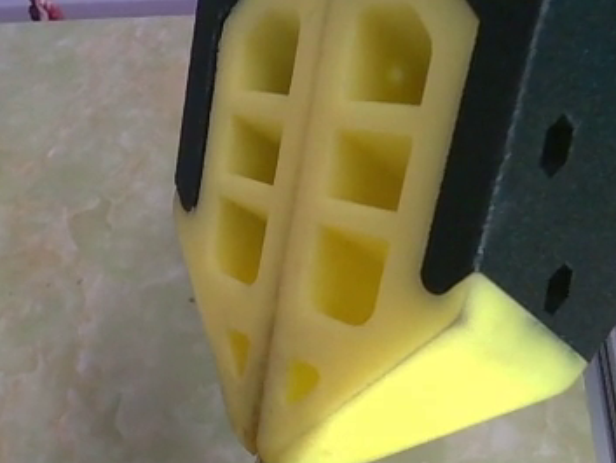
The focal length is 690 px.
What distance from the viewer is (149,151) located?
1.591ft

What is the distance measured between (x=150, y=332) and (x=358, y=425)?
0.293 meters

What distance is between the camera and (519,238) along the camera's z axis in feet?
0.228

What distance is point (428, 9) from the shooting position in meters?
0.071

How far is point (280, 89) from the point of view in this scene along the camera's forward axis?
94 mm

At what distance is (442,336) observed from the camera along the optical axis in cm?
6.8

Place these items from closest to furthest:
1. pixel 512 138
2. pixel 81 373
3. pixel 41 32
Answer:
pixel 512 138, pixel 81 373, pixel 41 32

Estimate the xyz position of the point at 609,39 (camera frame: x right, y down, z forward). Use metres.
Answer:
(0.029, -0.018, 0.071)

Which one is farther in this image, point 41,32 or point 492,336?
point 41,32

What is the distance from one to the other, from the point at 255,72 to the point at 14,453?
28.2 cm

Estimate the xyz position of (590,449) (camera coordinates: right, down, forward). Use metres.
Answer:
(0.120, 0.093, 0.294)

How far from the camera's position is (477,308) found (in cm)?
6.7

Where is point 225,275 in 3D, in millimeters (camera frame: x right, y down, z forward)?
(-11, 6, 91)

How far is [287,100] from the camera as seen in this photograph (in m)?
0.086

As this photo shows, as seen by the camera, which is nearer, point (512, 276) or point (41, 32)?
point (512, 276)

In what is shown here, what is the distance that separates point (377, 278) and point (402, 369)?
0.042ft

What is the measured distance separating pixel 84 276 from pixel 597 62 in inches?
14.29

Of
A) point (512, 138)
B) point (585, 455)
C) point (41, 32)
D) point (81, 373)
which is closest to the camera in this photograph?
point (512, 138)

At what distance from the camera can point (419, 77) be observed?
0.080 m

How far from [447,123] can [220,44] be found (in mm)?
39

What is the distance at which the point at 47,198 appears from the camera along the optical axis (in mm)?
453

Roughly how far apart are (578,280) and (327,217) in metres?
0.030

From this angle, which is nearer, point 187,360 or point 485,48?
point 485,48
